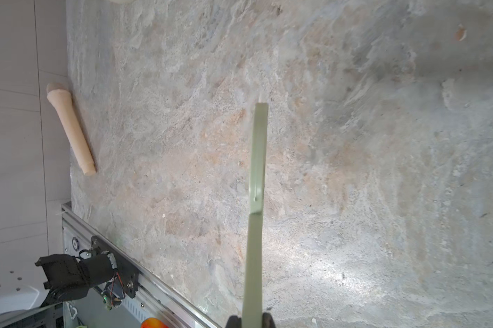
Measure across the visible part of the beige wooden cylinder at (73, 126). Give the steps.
Real size ≈ 23.4 cm
Edge pixels: (52, 83), (95, 172)
Apparent size = √((95 − 52)² + (172 − 83)²) = 99 px
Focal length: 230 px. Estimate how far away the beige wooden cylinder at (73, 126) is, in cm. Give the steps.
Depth = focal length × real size ÷ apparent size = 230 × 23.4 ÷ 99 = 54.4 cm
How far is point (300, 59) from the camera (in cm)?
26.7
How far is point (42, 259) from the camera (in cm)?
47.9
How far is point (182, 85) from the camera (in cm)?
37.7
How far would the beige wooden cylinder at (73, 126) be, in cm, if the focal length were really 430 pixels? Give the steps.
Depth = focal length × real size ÷ apparent size = 430 × 23.4 ÷ 99 = 101.6 cm
